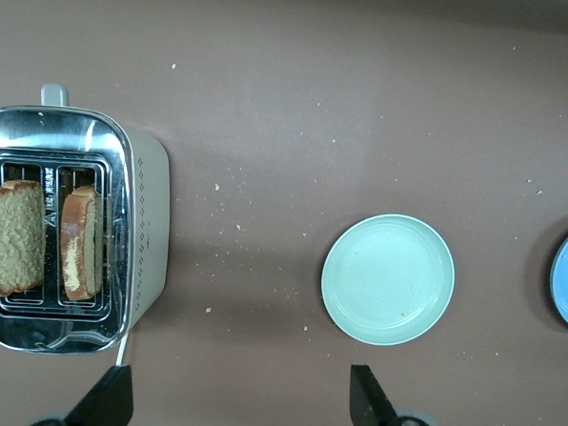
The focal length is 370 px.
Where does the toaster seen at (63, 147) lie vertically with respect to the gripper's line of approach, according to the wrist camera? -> For the arm to point straight at the toaster, its up/down shift in the gripper's own frame is 5.0 inches up.
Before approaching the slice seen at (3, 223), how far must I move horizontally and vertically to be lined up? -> In the plane at right angles to the fingers, the tool must move to align with the slice seen at (3, 223) by 8.9 inches left and 2.2 inches up.
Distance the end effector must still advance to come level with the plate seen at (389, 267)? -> For the fingertips to be even with the plate seen at (389, 267), the arm must advance 15.3 inches.
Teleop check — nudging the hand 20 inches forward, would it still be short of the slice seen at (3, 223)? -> No.
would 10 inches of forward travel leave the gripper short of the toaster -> No.
